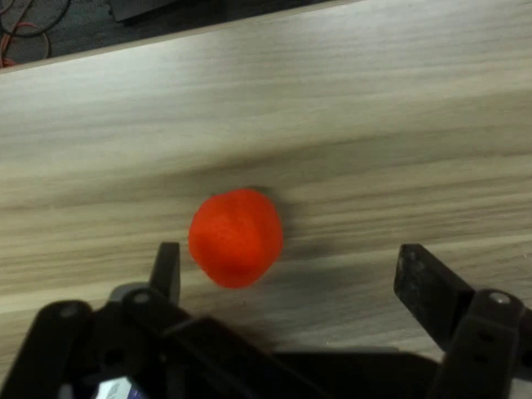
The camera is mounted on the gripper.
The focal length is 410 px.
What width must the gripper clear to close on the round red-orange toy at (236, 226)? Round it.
4 cm
